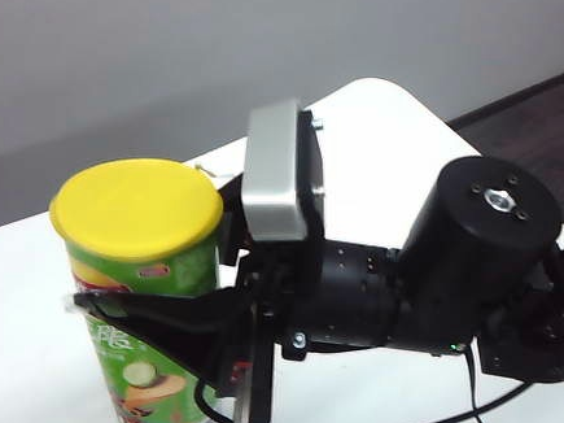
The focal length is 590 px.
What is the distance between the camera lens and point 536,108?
6.373 ft

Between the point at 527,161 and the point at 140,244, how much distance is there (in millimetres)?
1696

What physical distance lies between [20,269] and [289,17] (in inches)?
28.17

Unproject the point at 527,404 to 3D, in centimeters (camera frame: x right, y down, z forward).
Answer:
(20.6, 16.2, 47.5)

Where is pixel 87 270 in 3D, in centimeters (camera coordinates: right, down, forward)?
(-8.6, 2.7, 26.9)

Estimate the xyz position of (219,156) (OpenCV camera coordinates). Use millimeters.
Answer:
(-64, -56, 616)

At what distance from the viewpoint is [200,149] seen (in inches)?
44.95

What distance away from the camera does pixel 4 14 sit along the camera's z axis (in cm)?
75.5

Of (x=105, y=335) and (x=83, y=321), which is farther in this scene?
(x=83, y=321)

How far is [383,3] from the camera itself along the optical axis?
1176mm

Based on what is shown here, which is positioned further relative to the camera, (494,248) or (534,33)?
(534,33)

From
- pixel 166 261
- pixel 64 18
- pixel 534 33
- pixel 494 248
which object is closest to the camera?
pixel 494 248

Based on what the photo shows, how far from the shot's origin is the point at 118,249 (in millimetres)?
257

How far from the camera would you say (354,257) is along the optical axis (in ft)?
0.924

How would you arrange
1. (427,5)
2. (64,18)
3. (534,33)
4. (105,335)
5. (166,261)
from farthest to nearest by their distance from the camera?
(534,33) → (427,5) → (64,18) → (105,335) → (166,261)

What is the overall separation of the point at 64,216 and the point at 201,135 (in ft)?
2.844

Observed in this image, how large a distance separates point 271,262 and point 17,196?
2.646 ft

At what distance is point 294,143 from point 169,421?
0.634 feet

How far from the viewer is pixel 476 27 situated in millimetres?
1439

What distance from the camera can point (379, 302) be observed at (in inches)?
10.93

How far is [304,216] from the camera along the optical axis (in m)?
0.239

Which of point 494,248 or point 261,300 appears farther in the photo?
point 261,300

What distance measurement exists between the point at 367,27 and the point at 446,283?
40.35 inches
